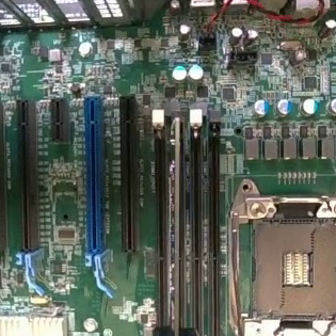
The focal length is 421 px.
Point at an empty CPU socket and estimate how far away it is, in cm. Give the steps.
Pixel: (297, 261)
Edges: (297, 221), (297, 319)
Size in the image = 319 - 221 = 98 px
Physical size ≈ 5.7 cm
Distance from the camera = focal length · physical size / size in the image = 421 · 5.7 / 98 = 24.5 cm
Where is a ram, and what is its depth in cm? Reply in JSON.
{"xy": [178, 220], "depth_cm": 24.4}
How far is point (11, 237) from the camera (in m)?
0.258
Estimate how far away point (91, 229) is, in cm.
24.3
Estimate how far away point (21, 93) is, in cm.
25.5
